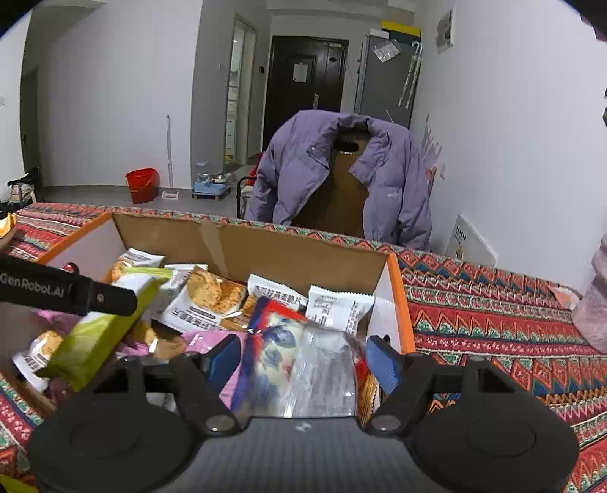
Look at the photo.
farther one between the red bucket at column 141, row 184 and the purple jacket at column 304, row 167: red bucket
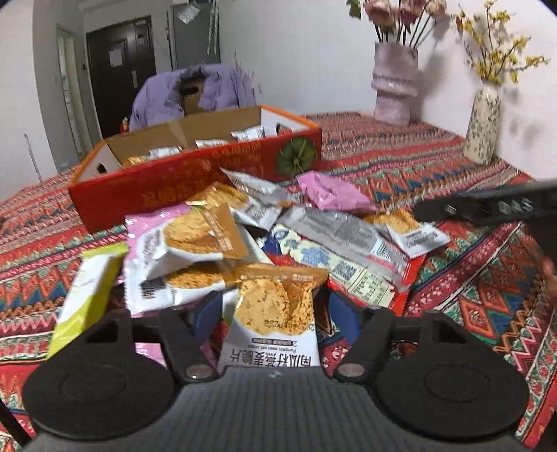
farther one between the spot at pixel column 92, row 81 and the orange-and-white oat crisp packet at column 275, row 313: spot at pixel column 92, row 81
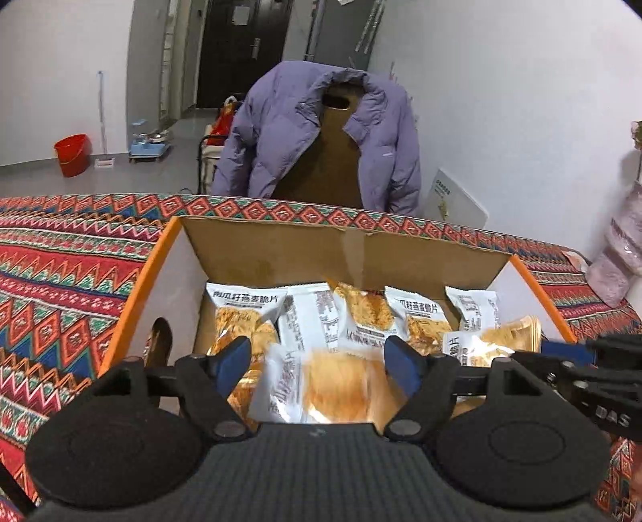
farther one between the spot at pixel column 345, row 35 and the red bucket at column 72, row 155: spot at pixel column 345, row 35
